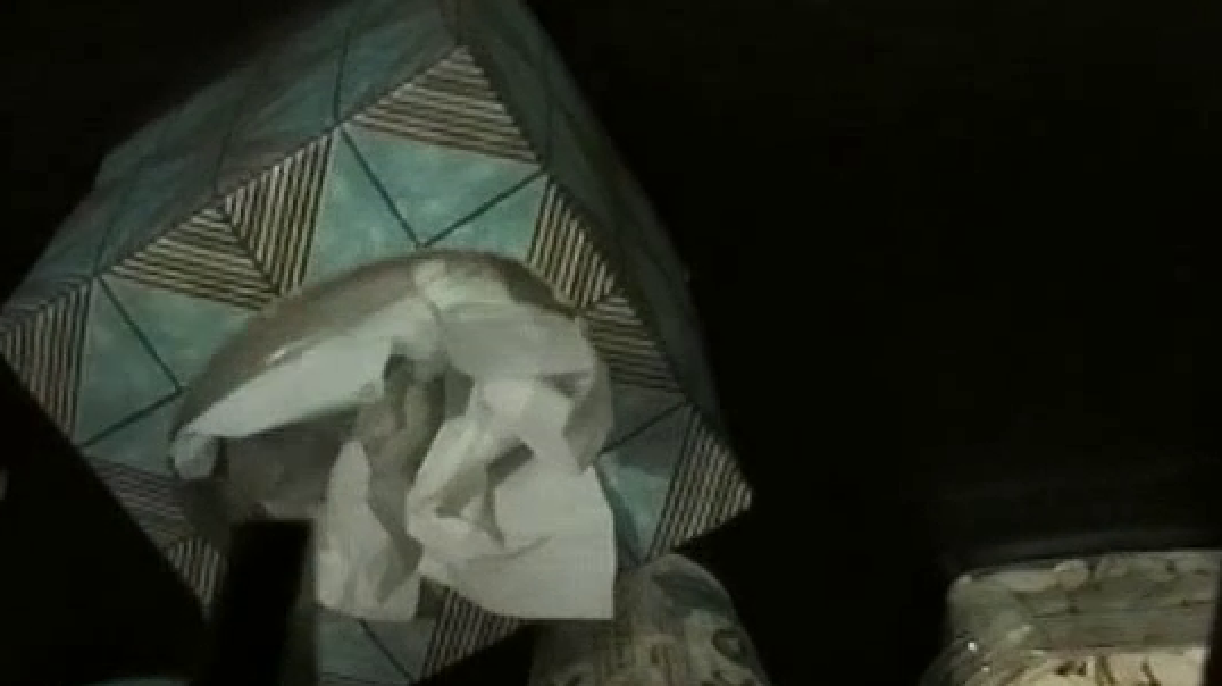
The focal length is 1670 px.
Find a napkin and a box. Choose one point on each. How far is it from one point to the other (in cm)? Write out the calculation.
Napkin: at (414, 428), depth ≈ 30.8 cm
Box: at (394, 139), depth ≈ 30.4 cm
Offset in the image plane ≈ 5.3 cm
Depth offset = 30.8 − 30.4 = 0.4 cm
Distance = √(offset in the image plane² + depth offset²) = √(5.3² + 0.4²) = 5.3 cm
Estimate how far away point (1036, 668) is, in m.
0.465
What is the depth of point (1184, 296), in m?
0.452
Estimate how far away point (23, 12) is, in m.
0.425
